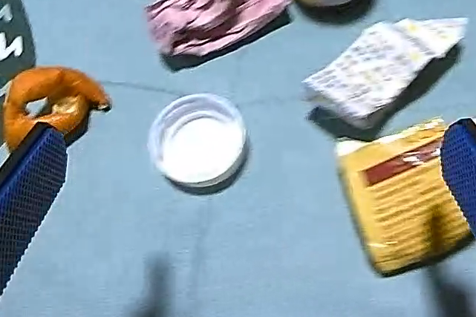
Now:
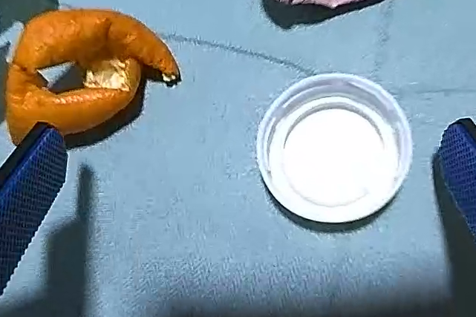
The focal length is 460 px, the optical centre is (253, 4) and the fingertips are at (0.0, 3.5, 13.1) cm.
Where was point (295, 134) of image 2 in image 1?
[178, 135]
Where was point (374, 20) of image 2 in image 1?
[232, 60]
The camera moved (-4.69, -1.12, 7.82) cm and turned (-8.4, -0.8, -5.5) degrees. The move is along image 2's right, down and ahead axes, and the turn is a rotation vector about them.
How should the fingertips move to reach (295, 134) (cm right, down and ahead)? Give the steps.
Match in image 1: (178, 135)
Lens distortion: small
Corrected for the turn = (178, 135) rotated by (8.4, 0.8, 5.5) degrees = (178, 57)
Disparity in x = 178 - 295 = -117 px
Pixels from centre = 178 - 253 = -75 px
Depth = (focal length * move right - pixels from centre * move ahead) / disparity = (460 * (-4.69) - (-75) * 7.82) / (-117) = (-2157.4 - (-586.5)) / (-117) = -1570.9 / (-117) = 13.4 cm
Right of the camera = (x - centre x) * depth / focal length = (295 - 253) * 13.4 / 460 = 1.2 cm
Down from the camera = (y - centre y) * depth / focal length = (134 - 4) * 13.4 / 460 = 3.8 cm
From the fingertips = (right, down, depth) - fingertips = (1.2, 3.8, 13.4) - (0.0, 3.5, 13.1) = (1.2, 0.3, 0.3) cm
If I closed now, would that point be between the fingertips? yes
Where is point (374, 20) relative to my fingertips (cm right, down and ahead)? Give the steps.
Match in image 1: (232, 60)
Lens distortion: small
Corrected for the turn = (232, 60) rotated by (8.4, 0.8, 5.5) degrees = (237, -10)
Disparity in x = 237 - 374 = -137 px
Pixels from centre = 237 - 253 = -16 px
Depth = (focal length * move right - pixels from centre * move ahead) / disparity = (460 * (-4.69) - (-16) * 7.82) / (-137) = (-2157.4 - (-125.12)) / (-137) = -2032.28 / (-137) = 14.8 cm
Right of the camera = (x - centre x) * depth / focal length = (374 - 253) * 14.8 / 460 = 3.9 cm
Down from the camera = (y - centre y) * depth / focal length = (20 - 4) * 14.8 / 460 = 0.5 cm
From the fingertips = (right, down, depth) - fingertips = (3.9, 0.5, 14.8) - (0.0, 3.5, 13.1) = (3.9, -3.0, 1.7) cm
If I closed now, would that point be between the fingertips? no
